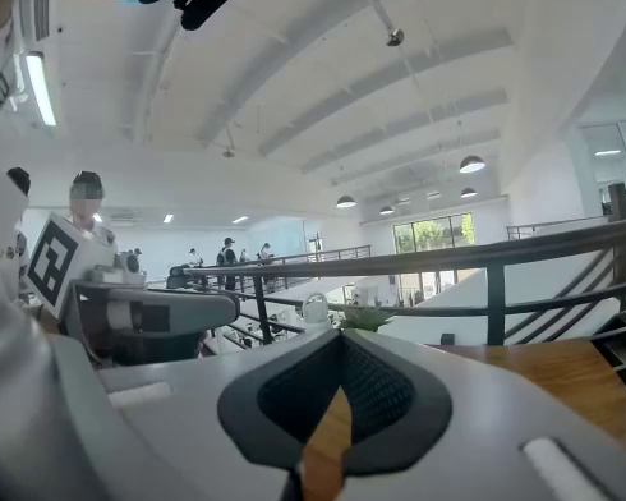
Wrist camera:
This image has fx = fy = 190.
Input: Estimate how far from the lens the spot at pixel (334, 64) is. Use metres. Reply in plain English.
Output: 2.11 m.
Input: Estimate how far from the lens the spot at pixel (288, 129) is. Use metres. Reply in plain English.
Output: 3.73 m.
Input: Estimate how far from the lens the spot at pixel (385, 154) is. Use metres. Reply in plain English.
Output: 4.40 m.
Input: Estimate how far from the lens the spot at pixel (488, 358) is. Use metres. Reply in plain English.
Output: 0.35 m.
